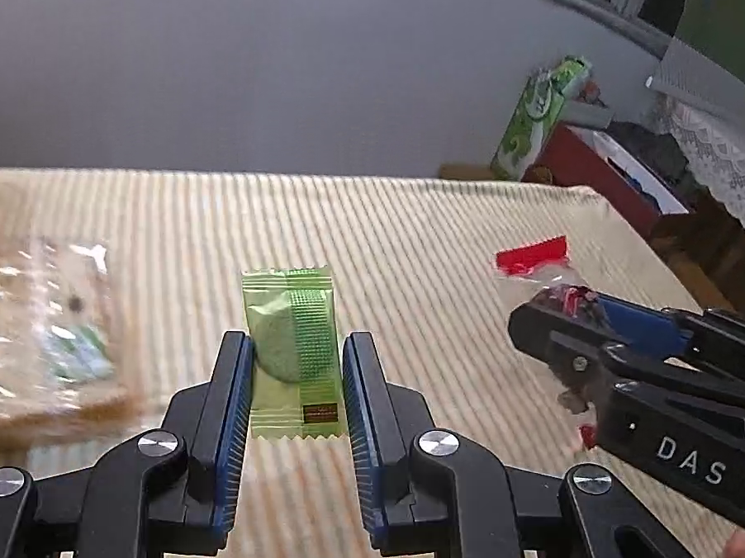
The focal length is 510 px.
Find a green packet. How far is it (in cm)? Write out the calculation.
Pixel: (291, 306)
Edges: (287, 270), (297, 436)
Apparent size = sqrt((297 - 287)^2 + (436 - 270)^2) = 166 px
Physical size ≈ 4.1 cm
Distance from the camera = focal length * physical size / apparent size = 510 * 4.1 / 166 = 12.6 cm
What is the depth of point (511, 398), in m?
0.282
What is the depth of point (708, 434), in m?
0.074
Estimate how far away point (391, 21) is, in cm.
81.5
